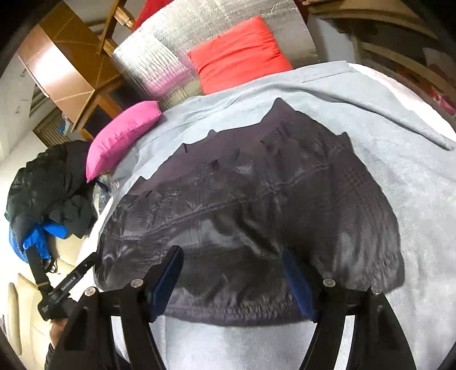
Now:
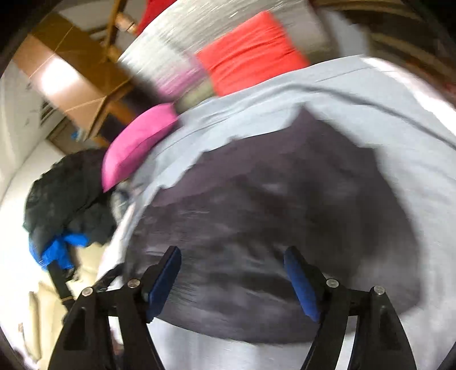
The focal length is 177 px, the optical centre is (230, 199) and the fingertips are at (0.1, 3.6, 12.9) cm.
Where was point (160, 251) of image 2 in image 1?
[137, 235]
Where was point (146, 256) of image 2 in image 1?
[122, 241]
